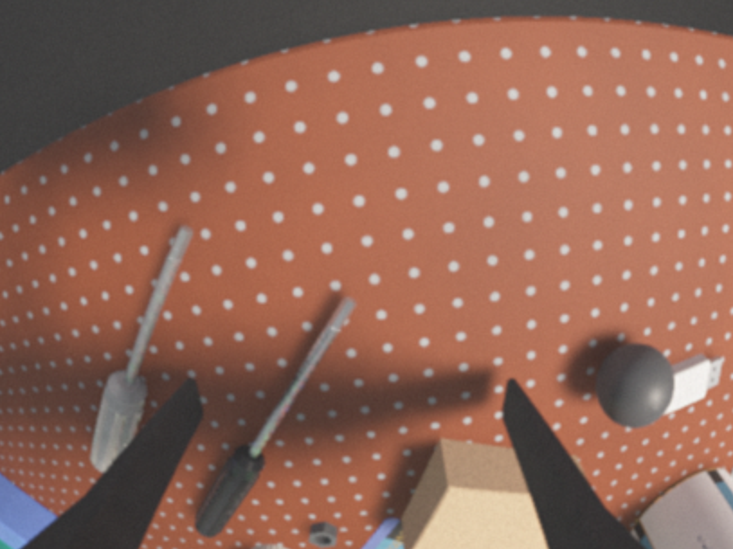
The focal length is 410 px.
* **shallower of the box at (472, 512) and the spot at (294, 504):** the box at (472, 512)
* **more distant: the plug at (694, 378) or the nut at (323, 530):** the nut
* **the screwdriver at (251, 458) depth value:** 14.3 cm
